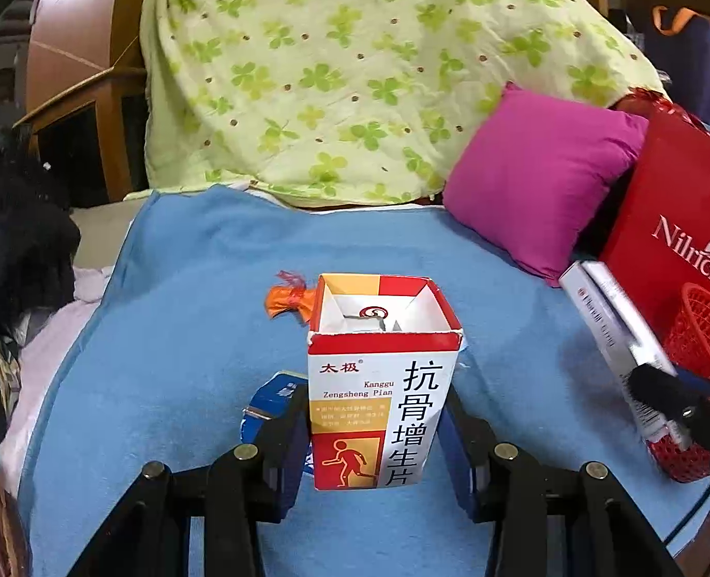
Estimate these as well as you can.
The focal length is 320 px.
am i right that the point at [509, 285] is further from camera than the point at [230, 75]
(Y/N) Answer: N
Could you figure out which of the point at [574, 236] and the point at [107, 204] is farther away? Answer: point at [107, 204]
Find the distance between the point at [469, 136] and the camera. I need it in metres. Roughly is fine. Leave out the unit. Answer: 0.74
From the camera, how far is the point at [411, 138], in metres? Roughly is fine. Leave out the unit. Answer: 0.82
